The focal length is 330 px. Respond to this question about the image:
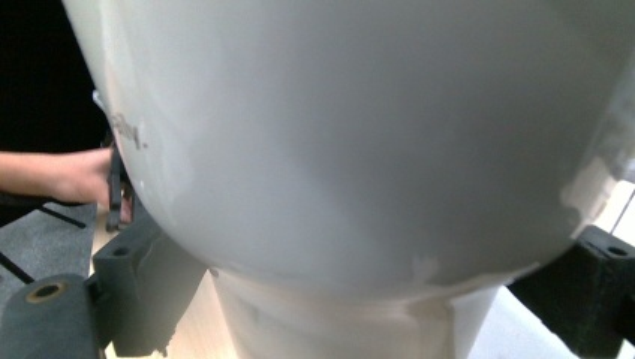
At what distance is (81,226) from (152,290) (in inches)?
70.50

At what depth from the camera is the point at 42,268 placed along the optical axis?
4.220 ft

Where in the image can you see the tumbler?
(360, 135)

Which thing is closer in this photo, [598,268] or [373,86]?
[373,86]

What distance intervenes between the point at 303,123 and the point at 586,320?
72 mm

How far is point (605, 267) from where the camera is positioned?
6.3cm

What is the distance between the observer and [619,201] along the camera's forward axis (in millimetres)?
374

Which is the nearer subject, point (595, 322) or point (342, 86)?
point (342, 86)

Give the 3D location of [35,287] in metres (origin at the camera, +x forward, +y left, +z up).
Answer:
(0.061, 0.053, -0.021)

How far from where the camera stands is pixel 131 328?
0.069 m

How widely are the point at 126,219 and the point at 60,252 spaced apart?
1.415 metres

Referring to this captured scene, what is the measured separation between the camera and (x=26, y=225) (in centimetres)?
153.0

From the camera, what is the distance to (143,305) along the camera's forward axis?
67 mm

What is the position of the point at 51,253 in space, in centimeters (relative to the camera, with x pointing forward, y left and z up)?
(136.0, 111.7, -31.4)

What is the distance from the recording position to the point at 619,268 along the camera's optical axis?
0.063 meters

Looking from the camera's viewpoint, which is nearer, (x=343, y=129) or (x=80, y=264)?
(x=343, y=129)

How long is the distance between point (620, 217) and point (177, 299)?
0.452 metres

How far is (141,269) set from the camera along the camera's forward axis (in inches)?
2.61
